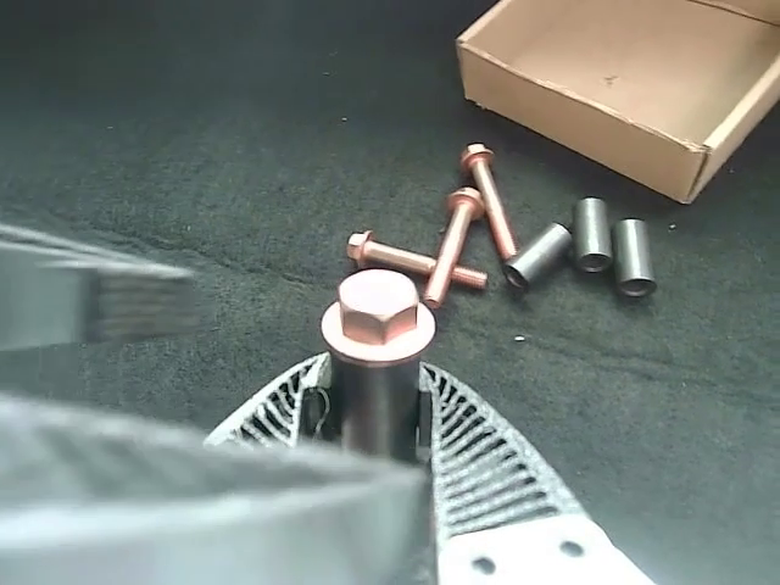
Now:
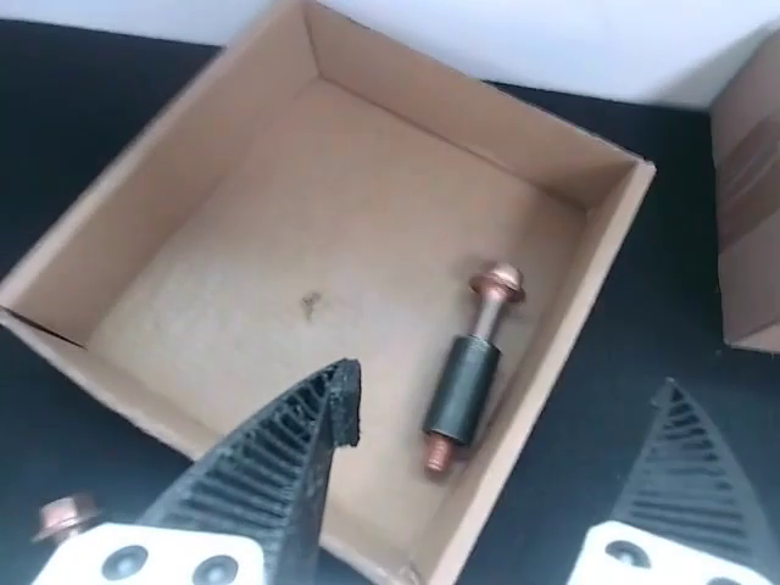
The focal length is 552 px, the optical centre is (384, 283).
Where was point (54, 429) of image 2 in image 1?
[445, 145]
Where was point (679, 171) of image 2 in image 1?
out of view
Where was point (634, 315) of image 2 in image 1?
out of view
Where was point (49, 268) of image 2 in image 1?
[474, 39]
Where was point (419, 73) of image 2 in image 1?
out of view
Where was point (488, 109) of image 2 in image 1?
out of view
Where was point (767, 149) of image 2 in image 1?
out of view
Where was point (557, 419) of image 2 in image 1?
[776, 151]
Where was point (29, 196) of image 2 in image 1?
[431, 52]
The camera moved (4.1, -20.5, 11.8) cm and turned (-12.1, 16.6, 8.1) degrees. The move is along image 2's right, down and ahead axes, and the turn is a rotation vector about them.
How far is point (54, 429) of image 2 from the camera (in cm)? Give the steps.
In image 1: (445, 145)
Lens distortion: small
Without the rotation = (445, 145) rotated by (12.1, -16.6, -8.1) degrees = (251, 12)
Shift in y = 12 - 429 = -417 px
Pixels from centre = 12 - 283 = -271 px
Depth = (focal length * move down - pixels from centre * move ahead) / shift = (552 * (-20.5) - (-271) * 11.8) / (-417) = (-11316 - (-3197.8)) / (-417) = -8118.2 / (-417) = 19.5 cm
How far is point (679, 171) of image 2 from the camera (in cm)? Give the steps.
In image 1: out of view, so can't triangulate
Depth ~ 23.1 cm
